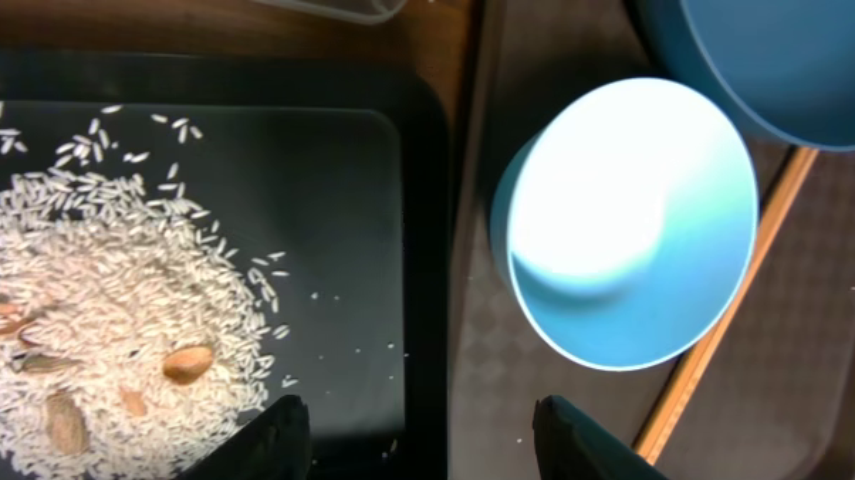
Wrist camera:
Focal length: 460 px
Operator: When the black tray at (323, 185) is moved to the bowl at (622, 220), does it go right or left in the photo?
Robot: Right.
Operator: Looking at the photo, should the gripper move up or down to decrease its distance from the black tray at (323, 185)?
Robot: Up.
